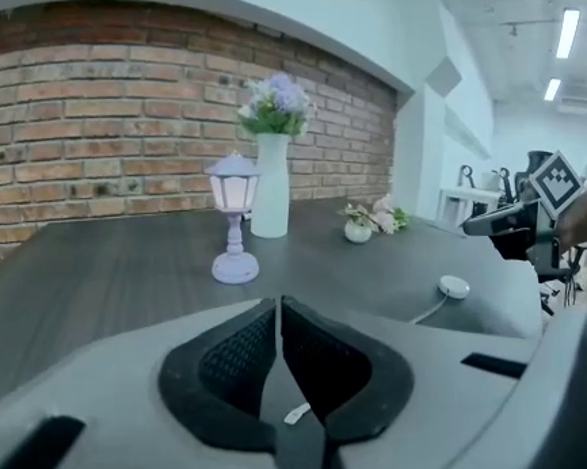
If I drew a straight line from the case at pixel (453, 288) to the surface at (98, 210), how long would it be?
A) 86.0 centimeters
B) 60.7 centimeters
A
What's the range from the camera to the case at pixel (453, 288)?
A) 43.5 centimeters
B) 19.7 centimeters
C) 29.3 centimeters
C
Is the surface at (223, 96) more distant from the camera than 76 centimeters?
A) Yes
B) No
B
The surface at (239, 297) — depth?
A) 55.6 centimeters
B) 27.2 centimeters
B
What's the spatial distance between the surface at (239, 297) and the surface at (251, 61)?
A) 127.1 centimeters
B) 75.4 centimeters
B
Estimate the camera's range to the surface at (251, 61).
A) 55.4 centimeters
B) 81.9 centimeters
A
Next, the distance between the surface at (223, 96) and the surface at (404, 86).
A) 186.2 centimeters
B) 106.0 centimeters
B
